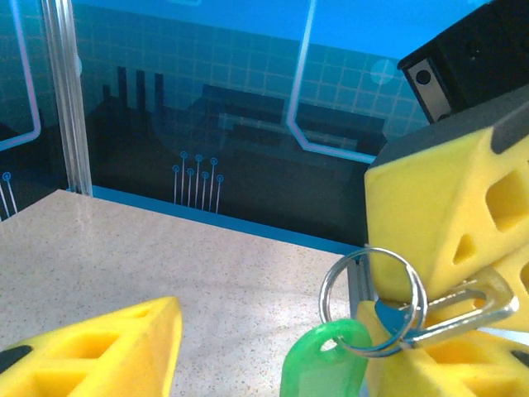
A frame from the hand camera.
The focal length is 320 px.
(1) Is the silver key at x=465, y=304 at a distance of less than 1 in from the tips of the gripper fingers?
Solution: no
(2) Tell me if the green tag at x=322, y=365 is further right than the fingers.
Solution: yes
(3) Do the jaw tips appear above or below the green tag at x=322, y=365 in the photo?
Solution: above
